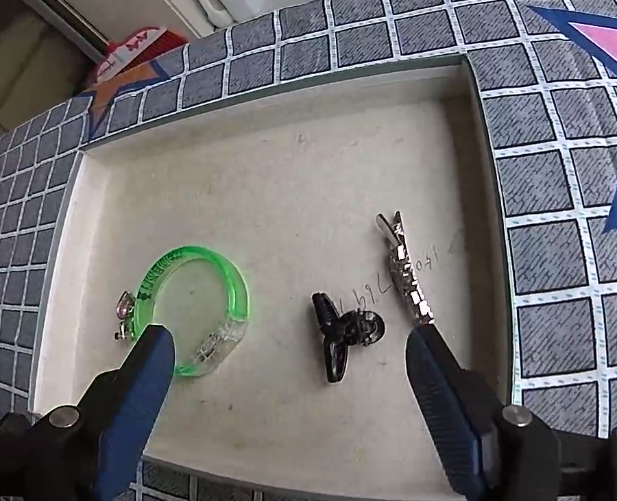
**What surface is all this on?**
A surface with a dark grey and white checked pattern and some colourful stars.

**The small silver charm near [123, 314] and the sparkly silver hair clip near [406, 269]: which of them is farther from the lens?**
small silver charm

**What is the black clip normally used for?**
It is normally used to hold hair in place.

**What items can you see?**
I can see a green bracelet, a black claw clip and a sparkly silver hair clip in a shallow tray.

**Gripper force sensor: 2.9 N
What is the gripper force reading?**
It reads 2.9 N.

